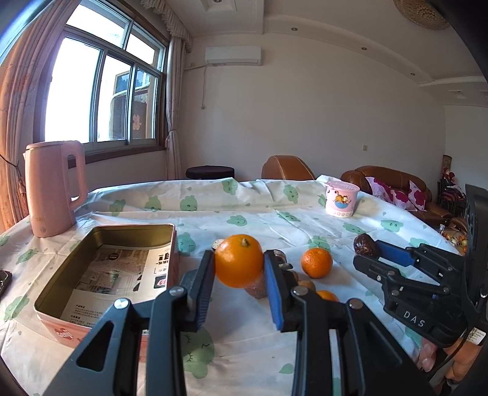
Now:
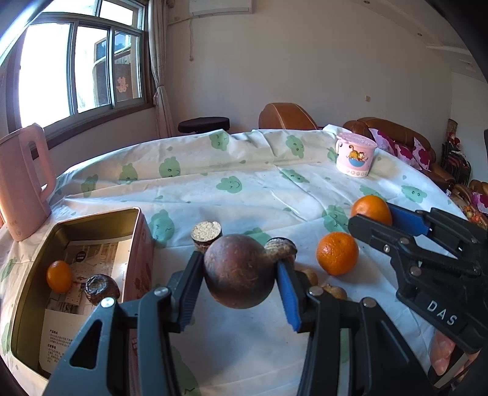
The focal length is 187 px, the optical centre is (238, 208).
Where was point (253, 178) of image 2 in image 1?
[256, 217]
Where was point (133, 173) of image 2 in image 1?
[158, 204]
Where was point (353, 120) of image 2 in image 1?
[351, 170]
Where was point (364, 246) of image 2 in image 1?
[340, 262]
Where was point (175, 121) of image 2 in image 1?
[184, 166]
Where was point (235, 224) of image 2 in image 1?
hidden
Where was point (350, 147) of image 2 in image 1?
[335, 192]
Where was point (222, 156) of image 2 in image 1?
[232, 199]
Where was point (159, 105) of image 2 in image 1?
[169, 149]
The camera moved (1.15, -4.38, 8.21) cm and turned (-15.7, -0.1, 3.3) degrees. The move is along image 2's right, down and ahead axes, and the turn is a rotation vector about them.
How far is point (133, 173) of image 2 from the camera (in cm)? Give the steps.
In image 1: (158, 204)
Lens distortion: too large to triangulate
Estimated depth ~ 33.3 cm
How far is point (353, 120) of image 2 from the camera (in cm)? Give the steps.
In image 1: (351, 170)
Lens distortion: too large to triangulate
Estimated depth ~ 198.5 cm
